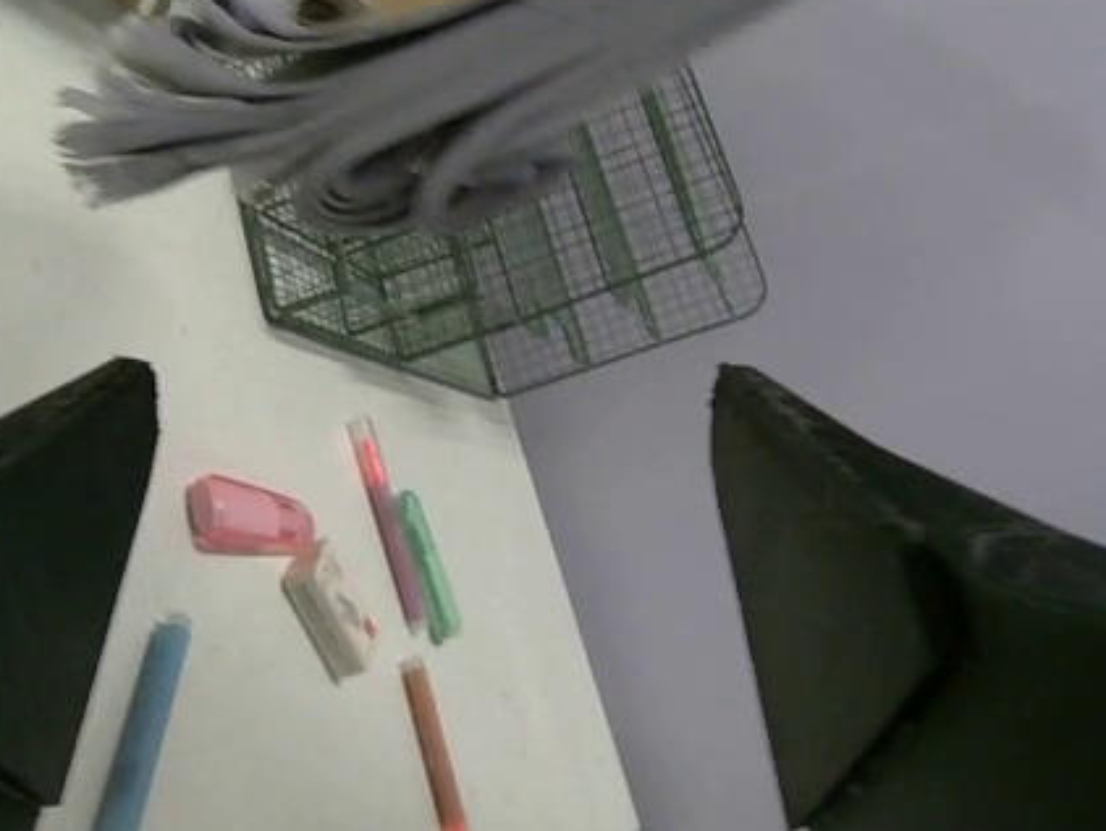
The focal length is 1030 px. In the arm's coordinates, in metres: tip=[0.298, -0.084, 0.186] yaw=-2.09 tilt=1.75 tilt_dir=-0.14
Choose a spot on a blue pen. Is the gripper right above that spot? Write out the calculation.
Blue pen: at (127, 792)
Where the gripper would land: left of the image
Offset right in the image ≈ 0.134 m
Offset up in the image ≈ 0.074 m
Image right, in the arm's axes = (cos(yaw), sin(yaw)) = (cos(-2.09), sin(-2.09)) = (-0.496, -0.868)
Image up, in the arm's axes = (-sin(yaw), cos(yaw)) = (0.868, -0.496)
Move = offset right · image right + offset up · image up = 0.134 · (-0.496, -0.868) + 0.074 · (0.868, -0.496) = (-0.002, -0.153) m
Goal = tip + move = (0.298, -0.084) + (-0.002, -0.153) = (0.296, -0.237) m
Distance to move = √((-0.002)² + (-0.153)²) = 0.153 m
Lined up (within 0.02 m)? 0.153 ≥ 0.02, so no
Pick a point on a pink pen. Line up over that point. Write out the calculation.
Pink pen: at (370, 465)
Where the gripper would land: left of the image
Offset right in the image ≈ 0.225 m
Offset up in the image ≈ 0.335 m
Image right, in the arm's axes = (cos(yaw), sin(yaw)) = (cos(-2.09), sin(-2.09)) = (-0.496, -0.868)
Image up, in the arm's axes = (-sin(yaw), cos(yaw)) = (0.868, -0.496)
Move = offset right · image right + offset up · image up = 0.225 · (-0.496, -0.868) + 0.335 · (0.868, -0.496) = (0.179, -0.361) m
Goal = tip + move = (0.298, -0.084) + (0.179, -0.361) = (0.477, -0.445) m
Distance to move = √(0.179² + (-0.361)²) = 0.403 m
Already lined up (within 0.02 m)? 0.403 ≥ 0.02, so no
